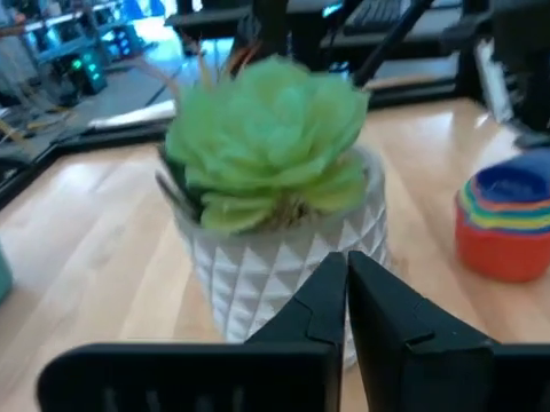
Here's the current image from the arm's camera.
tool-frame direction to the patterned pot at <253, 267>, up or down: Down.
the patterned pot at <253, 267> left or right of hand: Left.
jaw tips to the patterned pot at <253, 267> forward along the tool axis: 66 mm.
